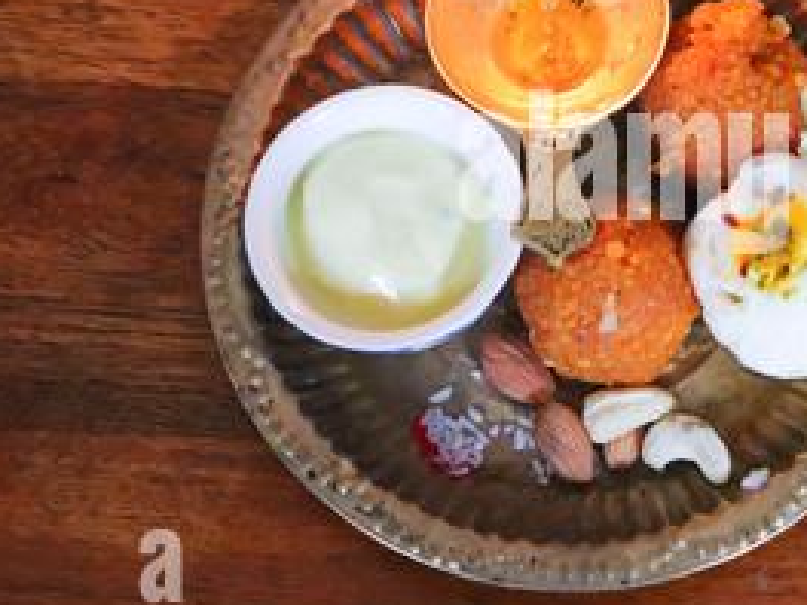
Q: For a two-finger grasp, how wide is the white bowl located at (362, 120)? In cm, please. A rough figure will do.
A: 8
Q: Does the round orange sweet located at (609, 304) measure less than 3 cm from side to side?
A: no
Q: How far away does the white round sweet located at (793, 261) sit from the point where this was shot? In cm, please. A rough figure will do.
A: 65
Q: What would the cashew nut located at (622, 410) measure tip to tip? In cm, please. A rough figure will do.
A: 3
